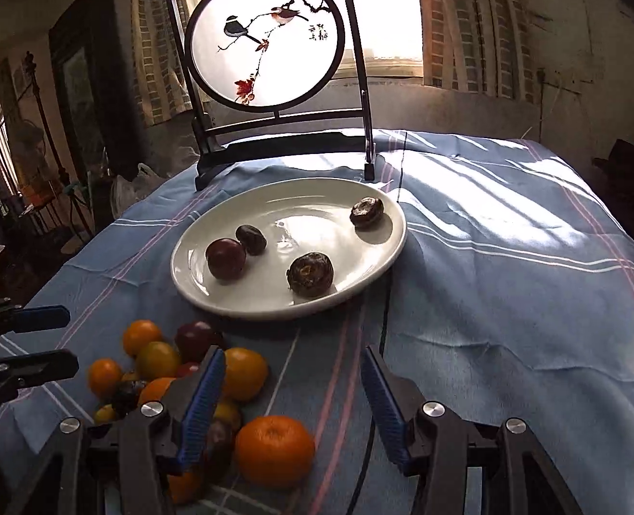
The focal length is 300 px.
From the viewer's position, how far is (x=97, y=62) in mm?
997

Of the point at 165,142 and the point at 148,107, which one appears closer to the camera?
the point at 148,107

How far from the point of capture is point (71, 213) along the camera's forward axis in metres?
1.72

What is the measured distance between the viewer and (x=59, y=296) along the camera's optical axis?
0.32 meters

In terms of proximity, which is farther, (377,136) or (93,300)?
(377,136)

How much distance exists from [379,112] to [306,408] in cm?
117.9

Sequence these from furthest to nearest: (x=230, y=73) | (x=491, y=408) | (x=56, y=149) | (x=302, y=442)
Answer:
(x=56, y=149), (x=230, y=73), (x=491, y=408), (x=302, y=442)

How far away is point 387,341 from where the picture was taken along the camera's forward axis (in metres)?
0.22

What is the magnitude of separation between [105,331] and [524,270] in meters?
0.46

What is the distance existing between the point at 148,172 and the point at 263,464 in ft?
4.67

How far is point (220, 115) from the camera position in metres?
1.28

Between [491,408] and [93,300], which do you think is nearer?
[491,408]

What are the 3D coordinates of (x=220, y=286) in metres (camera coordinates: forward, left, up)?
(0.291, 0.098, -0.029)

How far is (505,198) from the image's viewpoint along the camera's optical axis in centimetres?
38.3

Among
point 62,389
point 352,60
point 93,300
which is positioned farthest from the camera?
point 352,60

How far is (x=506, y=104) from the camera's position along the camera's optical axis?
34.05 inches

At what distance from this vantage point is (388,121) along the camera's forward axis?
1106mm

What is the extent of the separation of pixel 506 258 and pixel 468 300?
0.10 metres

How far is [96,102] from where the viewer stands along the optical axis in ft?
3.67

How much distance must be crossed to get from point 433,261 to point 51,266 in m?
3.04

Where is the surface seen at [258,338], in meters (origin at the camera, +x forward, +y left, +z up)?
(0.240, 0.049, -0.068)

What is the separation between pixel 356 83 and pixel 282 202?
0.93m

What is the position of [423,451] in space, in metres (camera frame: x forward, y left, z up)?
(0.061, -0.029, -0.049)
